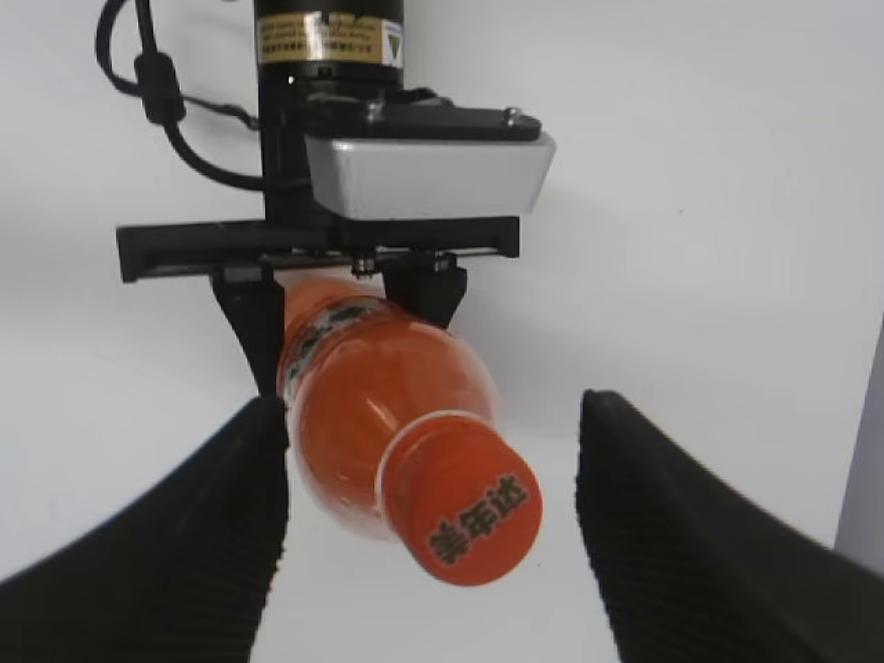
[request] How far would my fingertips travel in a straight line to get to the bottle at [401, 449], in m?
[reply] 0.020 metres in a straight line.
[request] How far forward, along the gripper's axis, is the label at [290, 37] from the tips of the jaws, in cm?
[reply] 15.5 centimetres from the fingertips.
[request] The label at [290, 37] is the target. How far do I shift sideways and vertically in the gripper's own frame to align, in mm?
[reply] Shift 48 millimetres to the left and 60 millimetres up.
